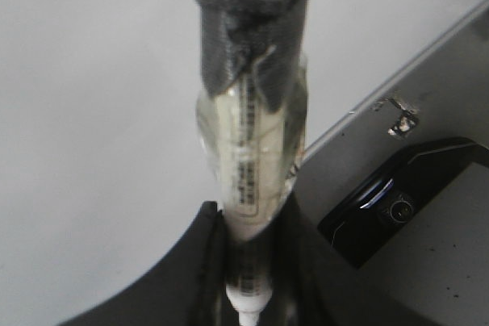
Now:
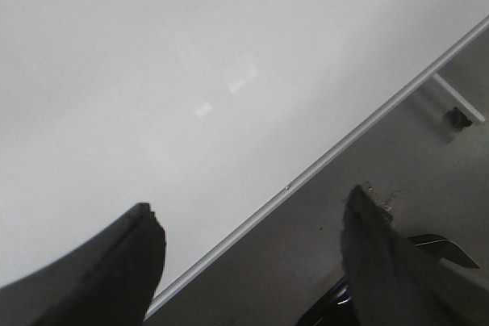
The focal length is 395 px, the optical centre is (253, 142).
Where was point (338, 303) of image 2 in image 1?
[359, 207]
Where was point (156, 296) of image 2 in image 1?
hidden
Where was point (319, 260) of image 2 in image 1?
[341, 165]
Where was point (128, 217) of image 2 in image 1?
on the gripper
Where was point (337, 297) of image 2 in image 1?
[358, 201]
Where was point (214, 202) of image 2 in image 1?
hidden
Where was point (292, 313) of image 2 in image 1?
[313, 216]
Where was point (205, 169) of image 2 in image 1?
hidden
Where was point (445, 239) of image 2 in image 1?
[474, 143]
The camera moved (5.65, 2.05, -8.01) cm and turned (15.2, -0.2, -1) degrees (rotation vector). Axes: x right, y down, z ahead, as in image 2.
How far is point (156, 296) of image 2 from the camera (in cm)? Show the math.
Same point in image 1: hidden, so can't triangulate
Depth ≈ 41.2 cm
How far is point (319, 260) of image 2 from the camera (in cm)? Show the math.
Same point in image 1: (341, 165)
Lens distortion: small
Corrected for the turn = (341, 165) rotated by (-15.2, 0.2, 1) degrees = (346, 276)
Parallax in x = 346 - 319 = 27 px
Pixels from centre = 346 - 253 = 93 px
Depth = (focal length × move right - pixels from centre × move ahead) / parallax = (395 × 5.65 - 93 × (-8.01)) / 27 = (2231.75 - (-744.93)) / 27 = 2976.68 / 27 = 110.2 cm
